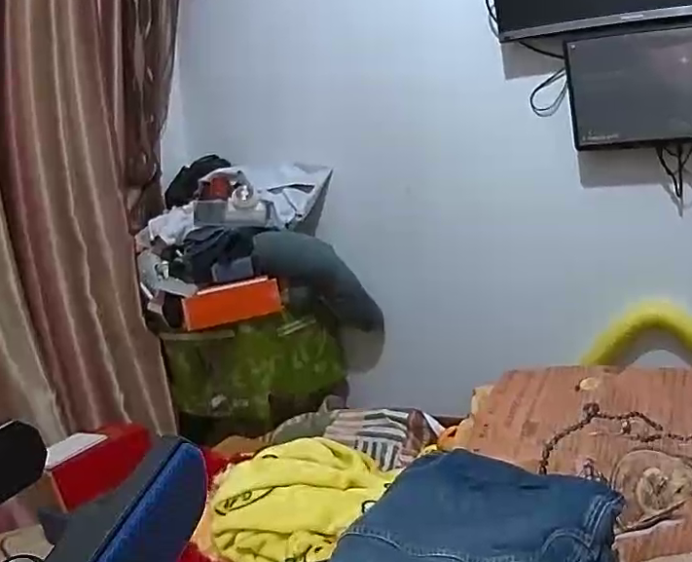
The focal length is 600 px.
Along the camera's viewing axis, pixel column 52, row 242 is 1667 mm out.
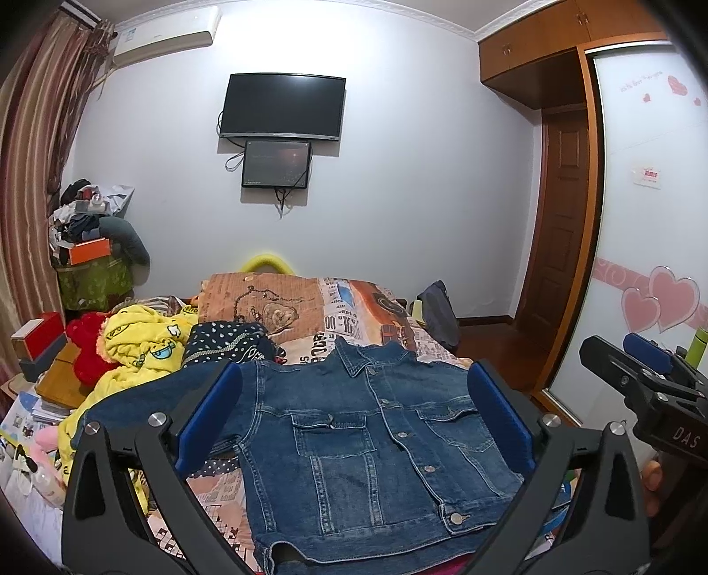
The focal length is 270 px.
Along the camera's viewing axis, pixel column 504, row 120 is 1660 mm out.
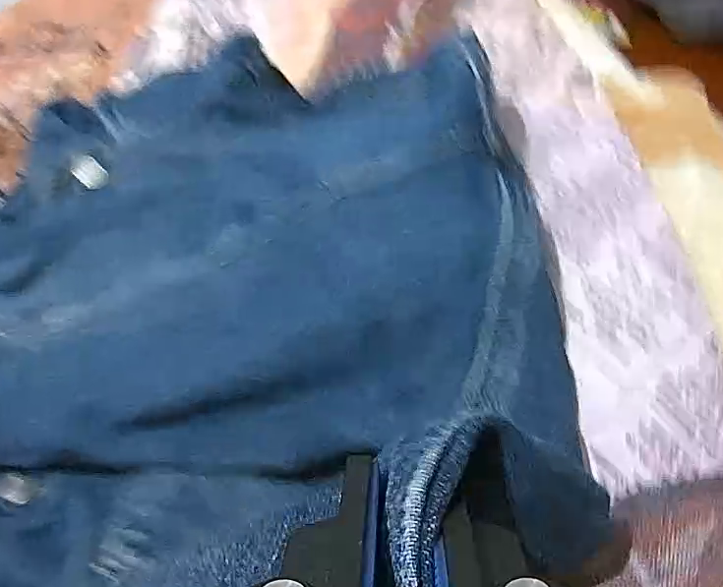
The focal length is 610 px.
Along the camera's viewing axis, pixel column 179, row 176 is 308 mm out.
